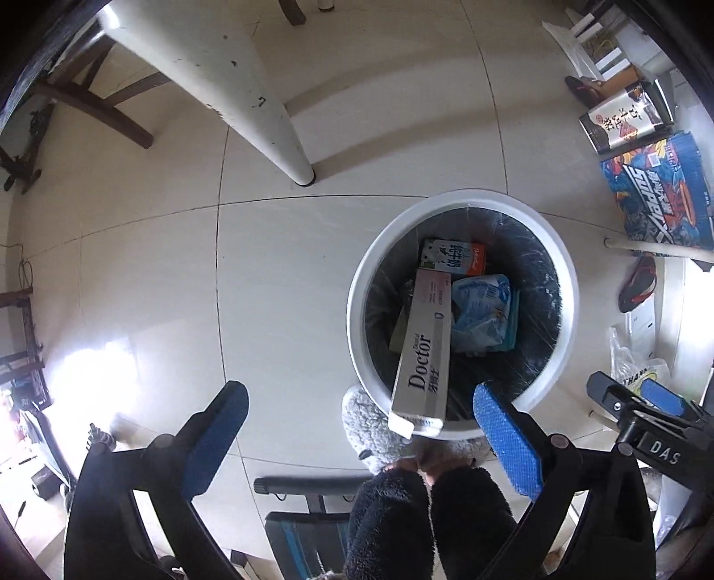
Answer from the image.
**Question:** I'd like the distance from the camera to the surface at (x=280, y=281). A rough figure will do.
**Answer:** Depth: 51 centimetres.

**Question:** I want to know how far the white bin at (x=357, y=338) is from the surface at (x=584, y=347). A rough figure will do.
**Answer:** About 63 centimetres, straight-line.

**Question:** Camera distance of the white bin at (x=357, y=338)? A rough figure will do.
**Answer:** About 24 centimetres from the camera.

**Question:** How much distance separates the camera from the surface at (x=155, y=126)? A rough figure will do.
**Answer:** The depth is 46 centimetres.

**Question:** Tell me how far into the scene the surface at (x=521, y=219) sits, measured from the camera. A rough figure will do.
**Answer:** About 23 centimetres from the camera.

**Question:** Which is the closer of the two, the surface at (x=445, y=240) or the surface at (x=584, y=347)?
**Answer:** The surface at (x=445, y=240) is in front.

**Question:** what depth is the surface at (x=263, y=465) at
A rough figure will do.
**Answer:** I'd estimate 57 centimetres.

